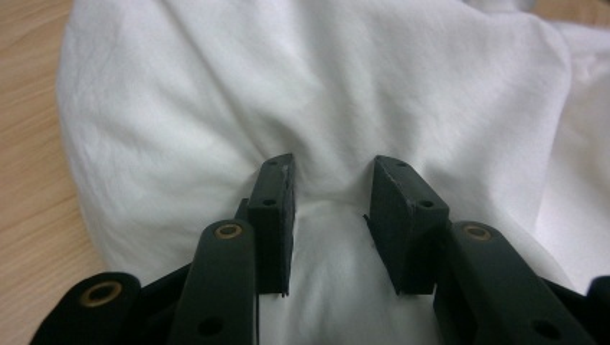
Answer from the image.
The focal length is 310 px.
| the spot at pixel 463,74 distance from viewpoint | 14.1 centimeters. |
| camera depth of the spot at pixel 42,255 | 13.3 centimeters. |
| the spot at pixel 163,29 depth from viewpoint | 13.7 centimeters. |
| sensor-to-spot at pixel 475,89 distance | 14.1 centimeters. |
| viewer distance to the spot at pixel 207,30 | 13.6 centimeters. |
